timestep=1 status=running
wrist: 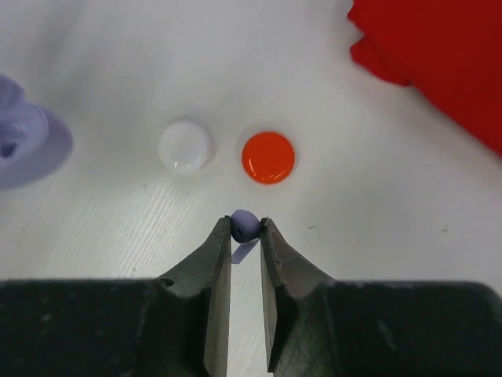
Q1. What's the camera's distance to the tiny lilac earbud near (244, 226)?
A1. ~5.4 inches

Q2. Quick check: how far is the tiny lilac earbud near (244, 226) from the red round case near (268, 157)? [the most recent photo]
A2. ~5.8 inches

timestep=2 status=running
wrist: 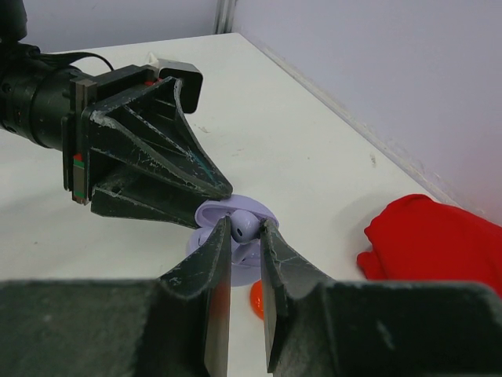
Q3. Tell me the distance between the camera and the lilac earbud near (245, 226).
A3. ~5.5 inches

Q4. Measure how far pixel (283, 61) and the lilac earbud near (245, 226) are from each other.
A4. ~23.4 inches

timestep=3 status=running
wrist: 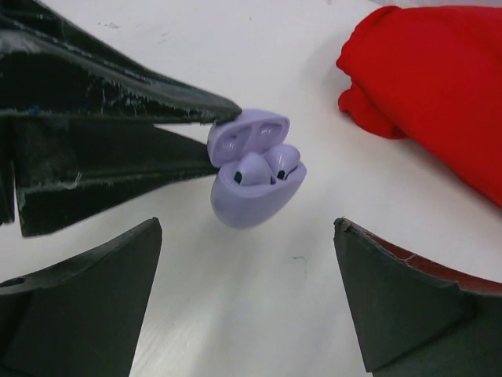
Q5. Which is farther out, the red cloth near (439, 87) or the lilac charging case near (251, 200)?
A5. the red cloth

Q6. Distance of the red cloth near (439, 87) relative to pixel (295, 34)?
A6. ~7.6 inches

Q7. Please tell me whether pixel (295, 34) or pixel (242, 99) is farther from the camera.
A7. pixel (295, 34)

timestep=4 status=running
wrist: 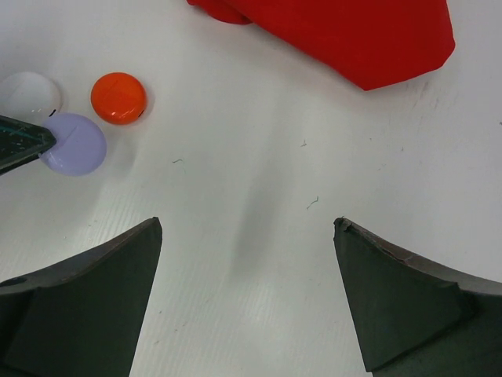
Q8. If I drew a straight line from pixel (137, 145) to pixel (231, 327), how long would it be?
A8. ~7.4 inches

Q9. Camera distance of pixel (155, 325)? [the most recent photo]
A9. ~10.4 inches

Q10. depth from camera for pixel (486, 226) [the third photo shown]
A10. ~10.6 inches

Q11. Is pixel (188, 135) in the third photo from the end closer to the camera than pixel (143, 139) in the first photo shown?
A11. yes

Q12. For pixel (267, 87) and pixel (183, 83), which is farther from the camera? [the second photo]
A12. pixel (267, 87)

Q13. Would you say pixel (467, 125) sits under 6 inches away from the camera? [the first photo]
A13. no

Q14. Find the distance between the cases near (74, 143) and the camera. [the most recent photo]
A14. ~9.0 inches

